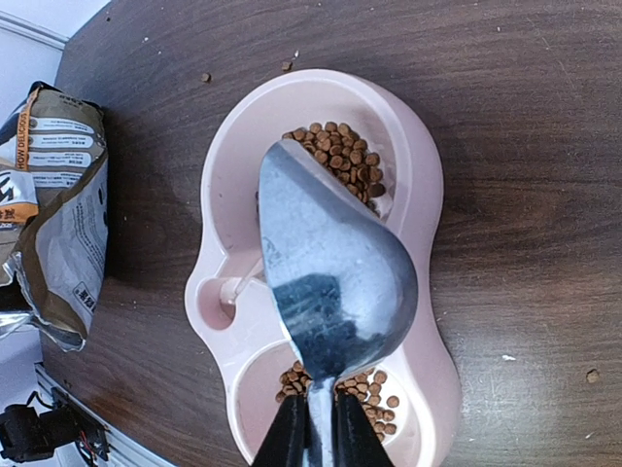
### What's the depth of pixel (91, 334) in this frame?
36.2 cm

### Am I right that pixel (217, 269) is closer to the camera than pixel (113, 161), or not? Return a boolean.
True

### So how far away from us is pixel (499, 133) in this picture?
18.2 cm

